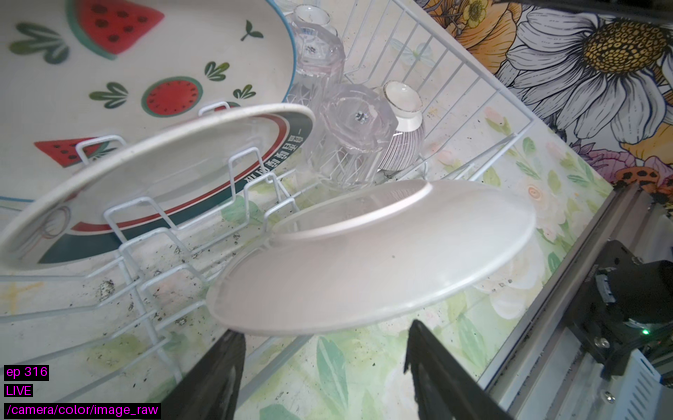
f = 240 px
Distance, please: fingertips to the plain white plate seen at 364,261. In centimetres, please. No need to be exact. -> Approx. 4 centimetres.
